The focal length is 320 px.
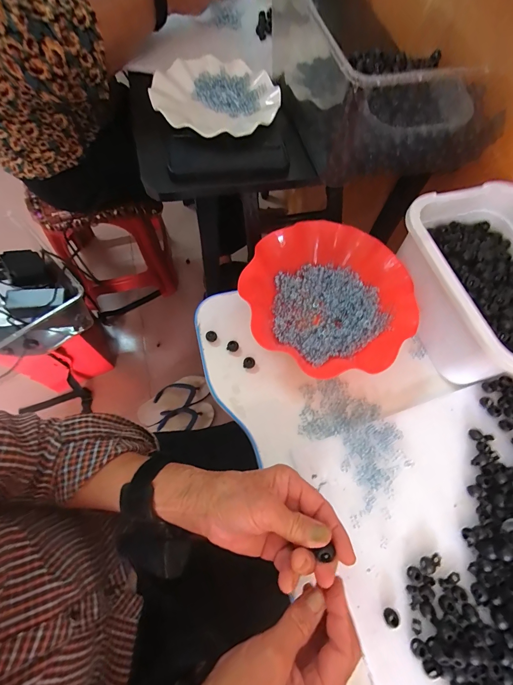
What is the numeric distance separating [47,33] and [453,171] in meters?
0.565

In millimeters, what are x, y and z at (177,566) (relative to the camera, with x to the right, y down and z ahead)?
(-73, 206, 291)

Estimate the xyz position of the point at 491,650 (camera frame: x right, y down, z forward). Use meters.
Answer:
(0.232, 0.303, 0.311)

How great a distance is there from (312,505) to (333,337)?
0.223 meters

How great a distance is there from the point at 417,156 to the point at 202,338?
0.379 metres

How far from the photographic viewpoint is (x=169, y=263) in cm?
115.2

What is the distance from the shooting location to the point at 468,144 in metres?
0.426

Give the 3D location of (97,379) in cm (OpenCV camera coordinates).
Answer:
(-52.9, 12.5, 105.4)

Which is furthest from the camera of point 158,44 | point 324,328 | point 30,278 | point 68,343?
point 68,343

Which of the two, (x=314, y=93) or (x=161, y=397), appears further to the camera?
(x=161, y=397)

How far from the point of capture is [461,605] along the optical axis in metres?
0.325

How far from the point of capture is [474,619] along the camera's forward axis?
32.0 centimetres

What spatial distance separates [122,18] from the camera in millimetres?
419

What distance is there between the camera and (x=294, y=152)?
0.440 m

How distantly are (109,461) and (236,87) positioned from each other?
1.789 feet

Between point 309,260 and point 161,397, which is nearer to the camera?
point 309,260

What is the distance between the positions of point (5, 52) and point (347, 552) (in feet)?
2.133

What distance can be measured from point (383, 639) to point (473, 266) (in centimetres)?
42.7

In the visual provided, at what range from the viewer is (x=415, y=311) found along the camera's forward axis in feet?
1.313

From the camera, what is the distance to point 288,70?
1.631 feet

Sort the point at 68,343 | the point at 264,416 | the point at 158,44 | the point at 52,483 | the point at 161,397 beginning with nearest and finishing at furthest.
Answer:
the point at 52,483, the point at 264,416, the point at 158,44, the point at 68,343, the point at 161,397

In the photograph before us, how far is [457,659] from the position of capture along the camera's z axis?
0.301 meters

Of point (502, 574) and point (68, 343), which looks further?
point (68, 343)
